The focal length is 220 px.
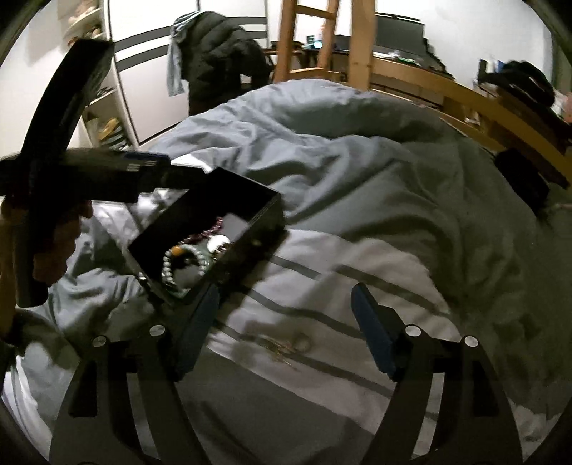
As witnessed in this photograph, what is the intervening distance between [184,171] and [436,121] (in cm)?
49.8

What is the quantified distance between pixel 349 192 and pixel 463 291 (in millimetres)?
214

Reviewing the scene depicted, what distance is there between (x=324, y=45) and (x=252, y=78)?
69.8 centimetres

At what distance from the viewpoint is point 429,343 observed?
0.06 meters

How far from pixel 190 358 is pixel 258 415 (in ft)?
0.37

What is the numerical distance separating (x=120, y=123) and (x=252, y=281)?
2.18 metres

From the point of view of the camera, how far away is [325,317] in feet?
0.66

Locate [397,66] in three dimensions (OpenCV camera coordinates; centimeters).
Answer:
(41.5, -61.8, 57.6)

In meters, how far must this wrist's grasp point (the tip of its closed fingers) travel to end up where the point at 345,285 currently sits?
0.09

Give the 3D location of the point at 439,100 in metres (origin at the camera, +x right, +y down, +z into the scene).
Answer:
(1.232, -1.050, 1.212)

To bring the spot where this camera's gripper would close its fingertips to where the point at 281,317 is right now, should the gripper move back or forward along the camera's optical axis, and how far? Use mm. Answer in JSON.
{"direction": "forward", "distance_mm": 89}

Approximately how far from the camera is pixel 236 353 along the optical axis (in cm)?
19.5

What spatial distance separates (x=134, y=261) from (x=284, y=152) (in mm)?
262

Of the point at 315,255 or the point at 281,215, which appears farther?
the point at 281,215

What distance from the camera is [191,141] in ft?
1.18

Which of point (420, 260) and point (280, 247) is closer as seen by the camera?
point (420, 260)

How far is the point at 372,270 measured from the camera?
7.80 inches

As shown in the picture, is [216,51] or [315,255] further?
[216,51]

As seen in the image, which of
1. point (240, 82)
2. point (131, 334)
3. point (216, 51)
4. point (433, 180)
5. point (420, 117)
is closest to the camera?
point (131, 334)

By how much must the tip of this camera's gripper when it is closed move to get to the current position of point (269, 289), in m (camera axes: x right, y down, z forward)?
(-0.020, 0.027, 0.110)

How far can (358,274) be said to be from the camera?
0.20 meters

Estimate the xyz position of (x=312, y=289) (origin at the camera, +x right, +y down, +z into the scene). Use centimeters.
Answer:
(2.5, 5.7, 20.9)

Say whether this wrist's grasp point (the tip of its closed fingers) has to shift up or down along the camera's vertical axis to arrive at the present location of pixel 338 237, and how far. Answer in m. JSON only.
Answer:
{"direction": "up", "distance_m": 0.030}

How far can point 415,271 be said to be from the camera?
183mm

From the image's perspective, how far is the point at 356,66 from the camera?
2.204ft

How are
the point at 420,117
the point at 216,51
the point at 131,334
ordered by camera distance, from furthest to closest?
the point at 216,51 → the point at 420,117 → the point at 131,334

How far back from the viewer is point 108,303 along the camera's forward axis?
0.19m
